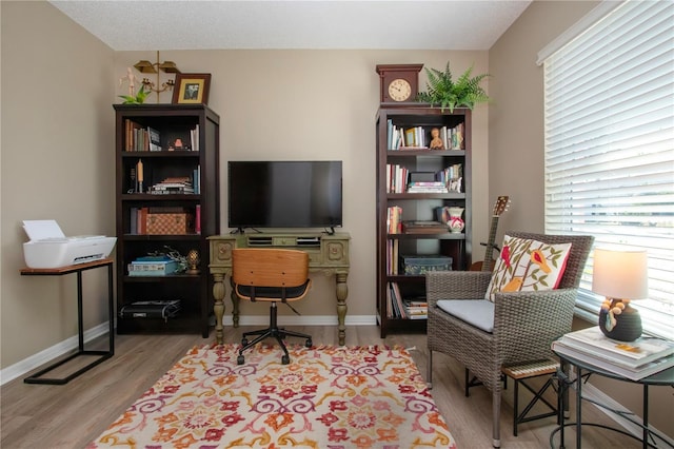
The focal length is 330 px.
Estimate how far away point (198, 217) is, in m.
2.861
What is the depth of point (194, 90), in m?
2.957
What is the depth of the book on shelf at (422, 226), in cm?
278.1
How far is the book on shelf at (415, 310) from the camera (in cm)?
282.4
